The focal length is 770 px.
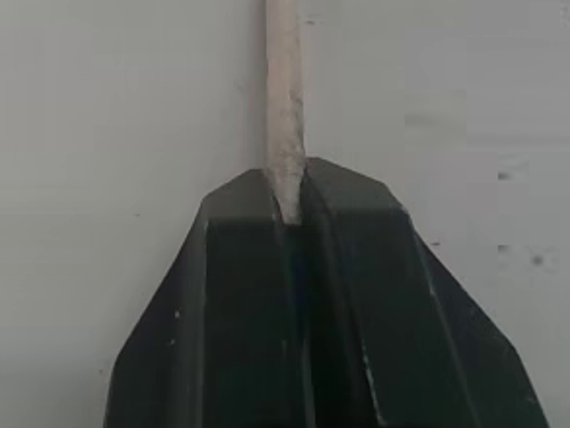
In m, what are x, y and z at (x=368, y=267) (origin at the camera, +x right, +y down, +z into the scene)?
(0.007, 0.005, 0.071)

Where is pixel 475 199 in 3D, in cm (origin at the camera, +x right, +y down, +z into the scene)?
(2.6, -0.2, 10.9)

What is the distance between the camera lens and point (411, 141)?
0.362 ft

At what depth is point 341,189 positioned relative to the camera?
3.27 inches

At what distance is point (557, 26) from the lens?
12.1 centimetres

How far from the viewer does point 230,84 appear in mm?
111

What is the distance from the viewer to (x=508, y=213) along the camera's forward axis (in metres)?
0.108

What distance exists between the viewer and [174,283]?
2.95 inches

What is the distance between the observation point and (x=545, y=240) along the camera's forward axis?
0.353 feet

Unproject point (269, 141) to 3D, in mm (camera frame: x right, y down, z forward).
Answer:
(-2, -10, 101)

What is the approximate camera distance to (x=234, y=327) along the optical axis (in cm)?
6.5

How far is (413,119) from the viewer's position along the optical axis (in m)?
0.112
